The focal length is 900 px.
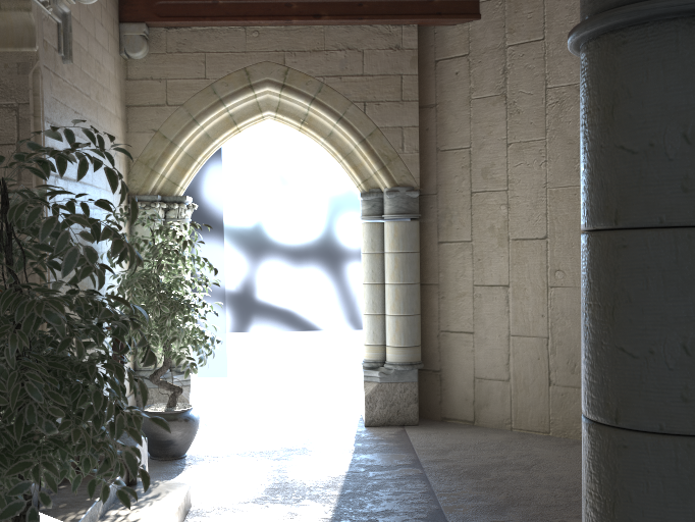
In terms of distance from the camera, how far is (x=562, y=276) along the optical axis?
6.11 metres

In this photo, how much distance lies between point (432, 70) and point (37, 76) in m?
3.19

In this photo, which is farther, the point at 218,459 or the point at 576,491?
the point at 218,459

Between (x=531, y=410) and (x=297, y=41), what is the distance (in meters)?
3.13

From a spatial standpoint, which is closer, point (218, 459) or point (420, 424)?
point (218, 459)

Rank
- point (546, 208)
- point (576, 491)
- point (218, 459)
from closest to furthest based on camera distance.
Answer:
point (576, 491)
point (218, 459)
point (546, 208)

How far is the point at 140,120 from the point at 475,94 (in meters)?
2.43

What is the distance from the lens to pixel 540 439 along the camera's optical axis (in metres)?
6.06

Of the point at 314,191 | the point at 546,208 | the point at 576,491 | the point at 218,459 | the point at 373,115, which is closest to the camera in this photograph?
the point at 576,491

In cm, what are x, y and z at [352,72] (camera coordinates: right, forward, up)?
(3, 665, 137)

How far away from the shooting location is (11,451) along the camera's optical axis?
221cm

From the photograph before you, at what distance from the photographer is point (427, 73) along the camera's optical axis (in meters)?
6.87

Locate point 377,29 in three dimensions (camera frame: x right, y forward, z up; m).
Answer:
(0.22, 6.65, 1.68)

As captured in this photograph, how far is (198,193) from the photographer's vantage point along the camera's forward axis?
847 cm

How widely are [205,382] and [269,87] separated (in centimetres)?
370

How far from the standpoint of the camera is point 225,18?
21.2 feet

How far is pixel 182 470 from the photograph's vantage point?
17.6 feet

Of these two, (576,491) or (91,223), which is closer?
(91,223)

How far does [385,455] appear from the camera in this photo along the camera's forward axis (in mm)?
5675

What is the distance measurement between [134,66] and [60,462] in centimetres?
472

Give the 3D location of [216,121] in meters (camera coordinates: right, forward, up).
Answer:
(-0.97, 6.73, 1.02)

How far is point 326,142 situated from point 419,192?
80cm

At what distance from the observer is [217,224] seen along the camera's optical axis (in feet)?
27.8
